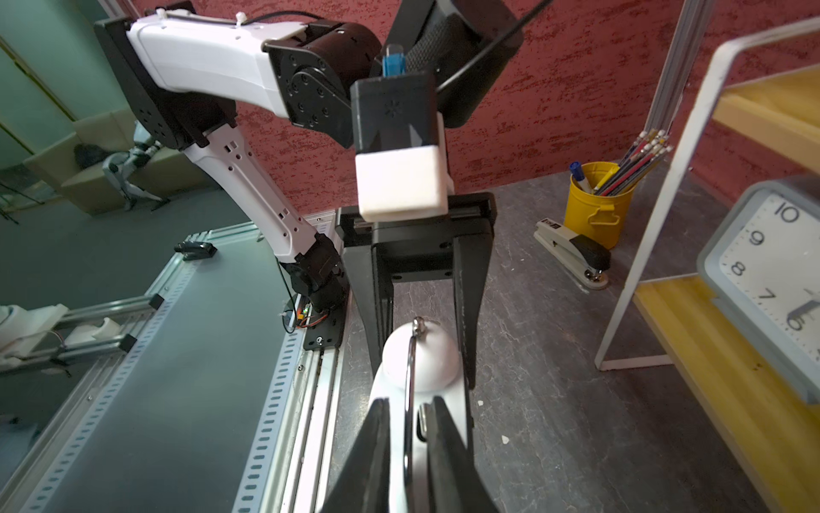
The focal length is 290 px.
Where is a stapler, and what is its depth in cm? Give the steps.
Position in the image: (575, 253)
Opposite edges: (562, 265), (586, 237)
Apparent size = √((586 − 562)² + (265 − 237)²) = 37 px
Physical size ≈ 6.2 cm
Distance = focal length × physical size ÷ apparent size = 290 × 6.2 ÷ 37 = 48.6 cm
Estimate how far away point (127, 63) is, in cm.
28.2
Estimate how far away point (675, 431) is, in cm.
32.9
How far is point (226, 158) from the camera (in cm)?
36.7
